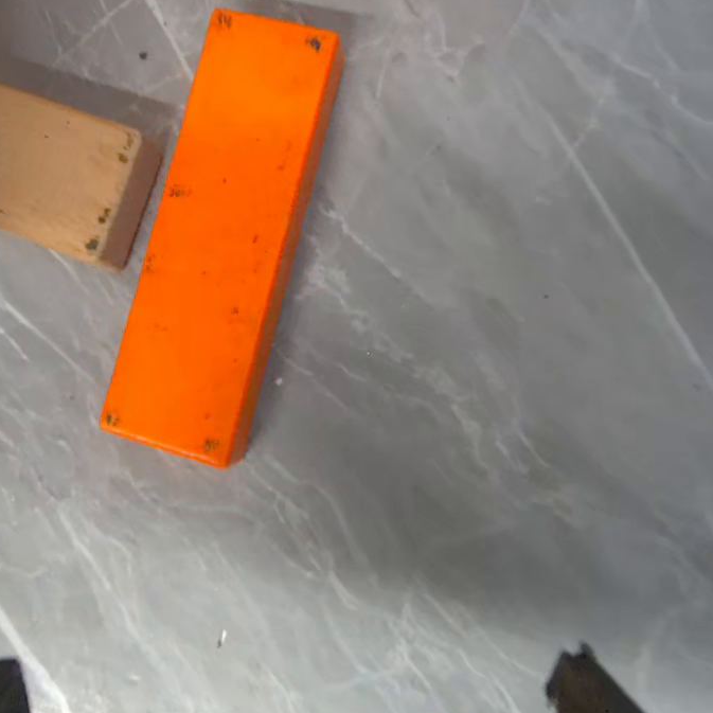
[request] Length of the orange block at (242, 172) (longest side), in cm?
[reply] 8.8 cm
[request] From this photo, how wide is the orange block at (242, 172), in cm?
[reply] 3.0 cm
